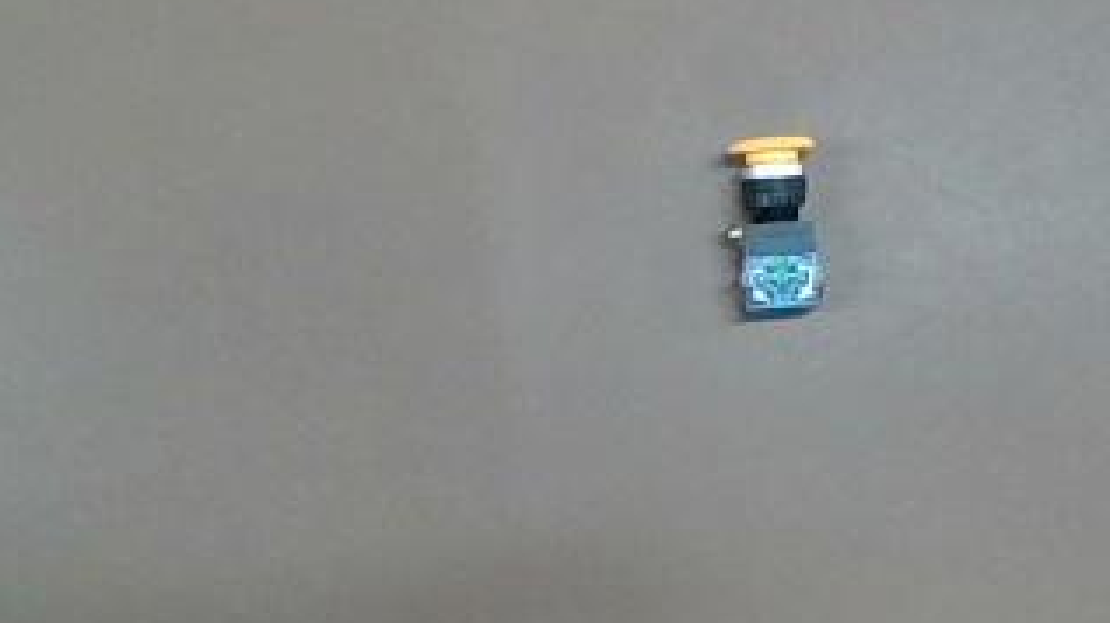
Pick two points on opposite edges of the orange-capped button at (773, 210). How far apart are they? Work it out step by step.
Actual span ≈ 7.7 cm
Opposite edges: (768, 139), (781, 313)
Apparent span = √((781 - 768)² + (313 - 139)²) = 174 px
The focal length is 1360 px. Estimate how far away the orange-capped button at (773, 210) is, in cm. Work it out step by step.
Depth = focal length · actual span / apparent span = 1360 · 7.7 / 174 = 60.2 cm
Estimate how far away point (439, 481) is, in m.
0.625
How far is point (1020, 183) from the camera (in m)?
0.624
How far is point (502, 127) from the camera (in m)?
0.616
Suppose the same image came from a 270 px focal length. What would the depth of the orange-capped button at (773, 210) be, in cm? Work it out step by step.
Depth = focal length · actual span / apparent span = 270 · 7.7 / 174 = 11.9 cm
